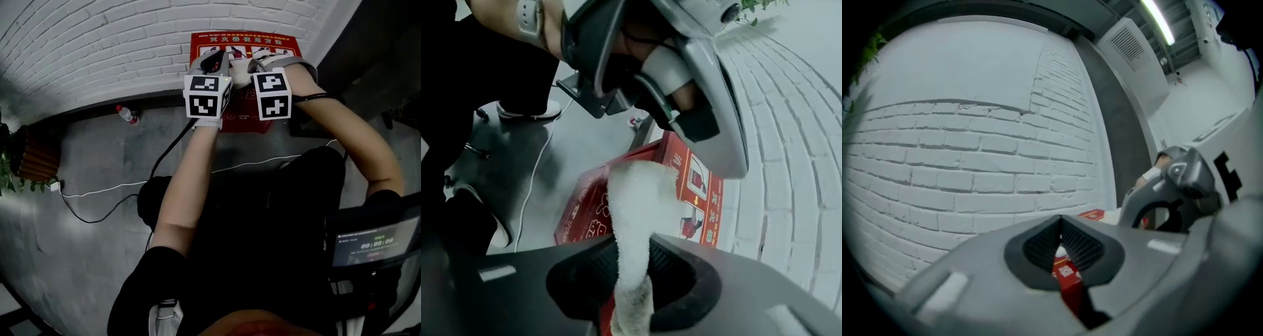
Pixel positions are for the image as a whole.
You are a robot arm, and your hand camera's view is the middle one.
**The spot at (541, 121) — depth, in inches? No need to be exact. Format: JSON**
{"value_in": 22}

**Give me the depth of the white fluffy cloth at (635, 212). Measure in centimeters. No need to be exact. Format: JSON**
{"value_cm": 9}

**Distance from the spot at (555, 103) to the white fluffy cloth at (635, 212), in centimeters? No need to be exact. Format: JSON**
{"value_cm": 72}

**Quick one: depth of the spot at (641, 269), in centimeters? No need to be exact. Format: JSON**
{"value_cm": 8}

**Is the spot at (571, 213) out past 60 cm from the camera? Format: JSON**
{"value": false}

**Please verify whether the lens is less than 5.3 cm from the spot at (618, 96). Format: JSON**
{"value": false}

